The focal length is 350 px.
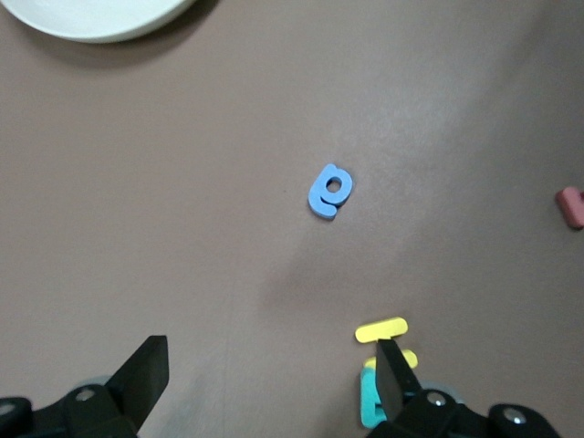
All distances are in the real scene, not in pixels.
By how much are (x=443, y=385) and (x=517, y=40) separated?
237mm

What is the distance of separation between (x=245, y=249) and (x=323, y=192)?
0.211 feet

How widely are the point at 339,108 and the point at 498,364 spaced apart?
0.193 m

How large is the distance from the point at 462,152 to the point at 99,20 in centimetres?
29.2

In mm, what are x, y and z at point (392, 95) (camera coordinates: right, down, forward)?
(69, -90, 247)

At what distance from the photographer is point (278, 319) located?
22.7 centimetres

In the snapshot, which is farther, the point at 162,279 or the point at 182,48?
the point at 182,48

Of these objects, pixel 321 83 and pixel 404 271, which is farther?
pixel 321 83

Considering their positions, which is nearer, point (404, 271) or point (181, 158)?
point (404, 271)

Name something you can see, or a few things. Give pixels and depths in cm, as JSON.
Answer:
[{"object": "teal letter", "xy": [370, 406], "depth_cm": 20.3}]

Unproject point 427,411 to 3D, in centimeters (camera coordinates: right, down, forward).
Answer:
(3.7, 5.3, 9.9)

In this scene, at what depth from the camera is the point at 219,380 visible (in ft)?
0.735

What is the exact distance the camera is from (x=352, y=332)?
0.726 ft

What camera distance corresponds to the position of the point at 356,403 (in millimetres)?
213

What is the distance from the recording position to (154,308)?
23.6 cm

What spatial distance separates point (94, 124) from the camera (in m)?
0.266

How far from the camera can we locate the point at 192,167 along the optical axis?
0.828 feet

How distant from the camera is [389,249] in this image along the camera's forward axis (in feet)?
0.749
